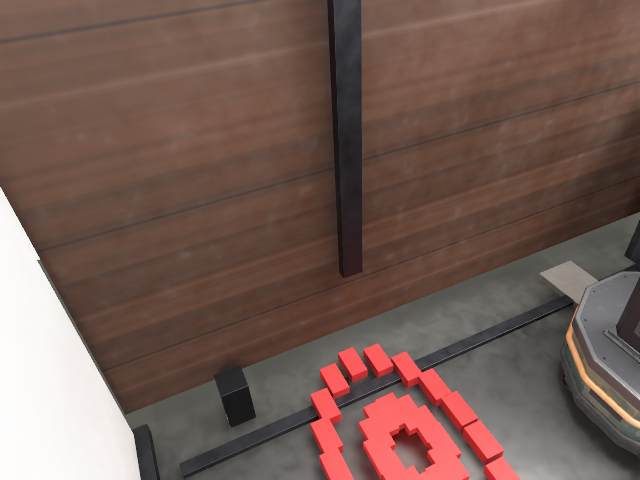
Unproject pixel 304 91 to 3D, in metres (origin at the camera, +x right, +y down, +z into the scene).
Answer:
(-0.034, -0.323, 1.046)

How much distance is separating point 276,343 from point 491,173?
2.721ft

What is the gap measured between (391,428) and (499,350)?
516 millimetres

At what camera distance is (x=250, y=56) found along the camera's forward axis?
95.6 centimetres

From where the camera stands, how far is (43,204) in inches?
37.21

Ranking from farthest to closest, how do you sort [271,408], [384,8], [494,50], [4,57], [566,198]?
[566,198] → [271,408] → [494,50] → [384,8] → [4,57]

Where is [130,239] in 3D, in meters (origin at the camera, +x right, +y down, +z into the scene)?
(-0.420, -0.001, 1.066)

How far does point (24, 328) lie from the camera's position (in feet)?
2.55

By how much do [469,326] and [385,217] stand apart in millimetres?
604

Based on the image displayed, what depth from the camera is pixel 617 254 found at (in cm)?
194.8

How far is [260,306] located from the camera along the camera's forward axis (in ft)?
4.43

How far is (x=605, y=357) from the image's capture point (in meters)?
1.26

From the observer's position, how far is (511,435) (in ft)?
4.51

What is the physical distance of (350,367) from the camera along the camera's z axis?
5.000ft

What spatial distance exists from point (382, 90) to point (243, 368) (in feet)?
3.29

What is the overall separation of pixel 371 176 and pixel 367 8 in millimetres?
408

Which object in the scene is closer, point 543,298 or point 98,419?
point 98,419

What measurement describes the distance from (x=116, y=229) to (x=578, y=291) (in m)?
1.58

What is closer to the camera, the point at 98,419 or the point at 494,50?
the point at 98,419

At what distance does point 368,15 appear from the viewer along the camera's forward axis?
101.2 cm

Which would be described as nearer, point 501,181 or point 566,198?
point 501,181

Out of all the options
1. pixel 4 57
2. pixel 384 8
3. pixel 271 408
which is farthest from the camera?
pixel 271 408

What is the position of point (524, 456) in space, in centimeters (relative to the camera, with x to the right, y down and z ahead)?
(56.3, 59.6, 132.5)
